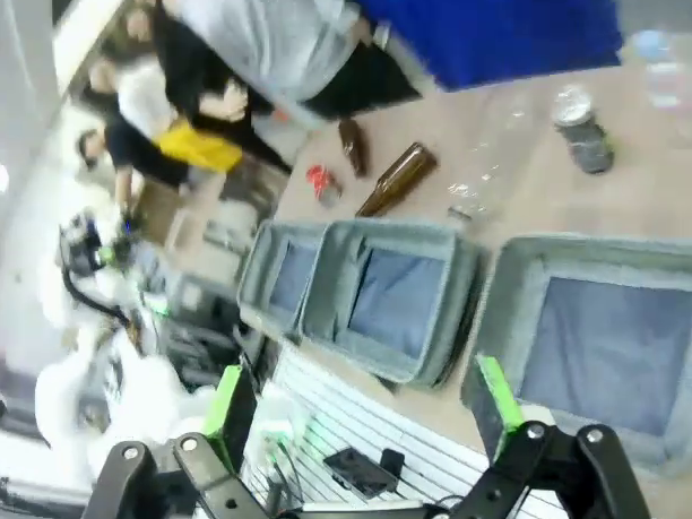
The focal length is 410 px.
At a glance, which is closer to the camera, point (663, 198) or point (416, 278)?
point (663, 198)

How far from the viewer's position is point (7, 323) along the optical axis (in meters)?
3.675

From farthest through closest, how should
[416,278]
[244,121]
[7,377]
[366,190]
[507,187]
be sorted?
[7,377] → [244,121] → [366,190] → [416,278] → [507,187]

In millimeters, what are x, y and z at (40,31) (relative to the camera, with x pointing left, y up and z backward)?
(2393, 1787, -2197)

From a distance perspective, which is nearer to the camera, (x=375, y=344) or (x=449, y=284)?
(x=449, y=284)

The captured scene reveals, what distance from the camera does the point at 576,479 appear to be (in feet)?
0.274

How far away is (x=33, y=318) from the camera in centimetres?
388.1

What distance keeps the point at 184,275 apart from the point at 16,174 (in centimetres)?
286.4

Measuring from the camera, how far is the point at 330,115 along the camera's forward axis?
1202 millimetres

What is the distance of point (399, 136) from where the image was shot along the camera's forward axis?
0.850m

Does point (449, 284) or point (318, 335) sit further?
point (318, 335)

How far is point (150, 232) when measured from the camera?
7.872ft

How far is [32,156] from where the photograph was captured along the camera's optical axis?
3454mm

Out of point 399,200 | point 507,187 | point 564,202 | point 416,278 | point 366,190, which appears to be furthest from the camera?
point 366,190

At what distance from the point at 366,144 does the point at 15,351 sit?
5225 mm

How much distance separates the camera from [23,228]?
11.752 ft

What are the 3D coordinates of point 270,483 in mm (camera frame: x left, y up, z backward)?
(191, -564, -920)

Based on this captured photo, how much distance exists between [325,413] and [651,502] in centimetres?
76.1

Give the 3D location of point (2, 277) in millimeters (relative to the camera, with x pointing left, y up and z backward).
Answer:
(3942, -196, -3539)

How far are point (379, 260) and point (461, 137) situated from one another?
273 mm

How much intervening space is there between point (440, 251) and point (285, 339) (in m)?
0.424

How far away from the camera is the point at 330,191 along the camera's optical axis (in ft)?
3.107

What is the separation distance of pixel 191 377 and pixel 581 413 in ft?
7.573
